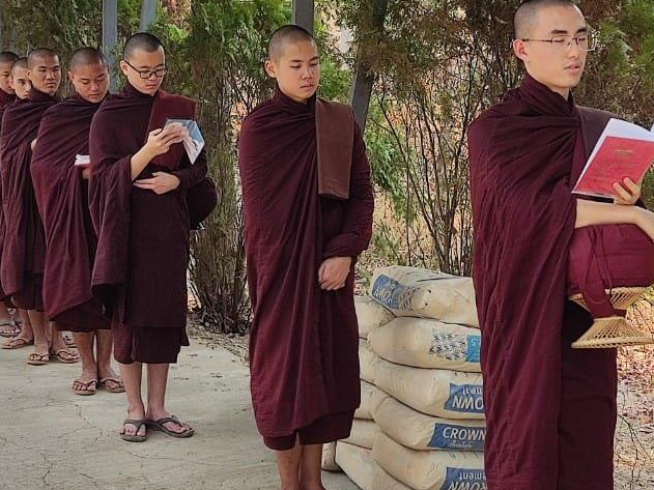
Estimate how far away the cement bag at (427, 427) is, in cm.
458.6
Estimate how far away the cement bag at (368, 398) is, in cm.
508.6
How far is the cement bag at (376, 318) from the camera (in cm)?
514.6
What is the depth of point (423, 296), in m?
4.688
